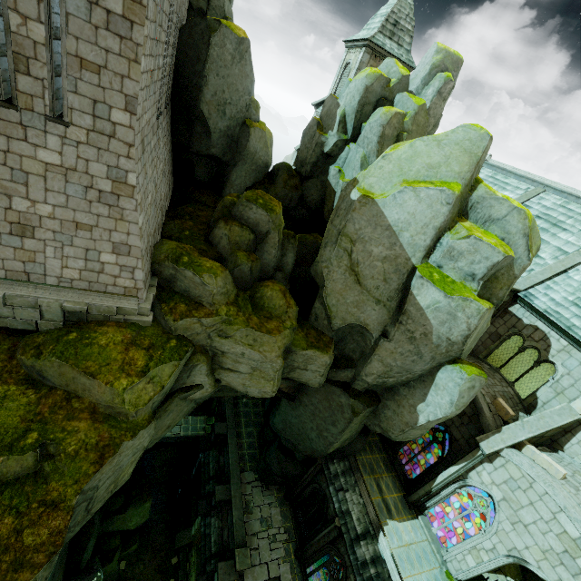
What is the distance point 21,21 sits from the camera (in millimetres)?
5941

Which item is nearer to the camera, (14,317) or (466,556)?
(14,317)

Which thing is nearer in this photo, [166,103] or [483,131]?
[483,131]

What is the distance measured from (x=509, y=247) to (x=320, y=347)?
801 cm

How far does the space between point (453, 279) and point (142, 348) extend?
436 inches

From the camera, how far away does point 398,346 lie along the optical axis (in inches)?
463

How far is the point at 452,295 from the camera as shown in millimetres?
10203

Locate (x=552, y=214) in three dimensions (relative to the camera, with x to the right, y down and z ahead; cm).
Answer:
(1681, -486, 1864)

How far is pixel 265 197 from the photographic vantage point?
1383cm

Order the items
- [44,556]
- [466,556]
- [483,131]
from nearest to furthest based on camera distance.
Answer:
[44,556], [483,131], [466,556]

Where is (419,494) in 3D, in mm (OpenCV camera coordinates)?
(7000, 11028, 15719)

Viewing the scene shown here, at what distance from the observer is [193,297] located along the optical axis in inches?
430

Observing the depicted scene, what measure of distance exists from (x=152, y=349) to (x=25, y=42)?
7923 mm

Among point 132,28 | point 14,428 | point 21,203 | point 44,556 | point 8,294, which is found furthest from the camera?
point 8,294

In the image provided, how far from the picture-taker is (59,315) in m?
8.92

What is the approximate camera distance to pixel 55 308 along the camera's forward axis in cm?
875

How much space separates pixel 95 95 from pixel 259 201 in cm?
710

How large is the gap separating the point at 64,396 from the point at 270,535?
1801cm

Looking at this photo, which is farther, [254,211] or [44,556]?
[254,211]

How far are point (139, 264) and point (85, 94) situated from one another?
4.45 metres

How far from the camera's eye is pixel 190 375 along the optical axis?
1060cm

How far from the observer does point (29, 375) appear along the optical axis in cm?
795

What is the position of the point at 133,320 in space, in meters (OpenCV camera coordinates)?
(-5.24, 0.99, 9.72)
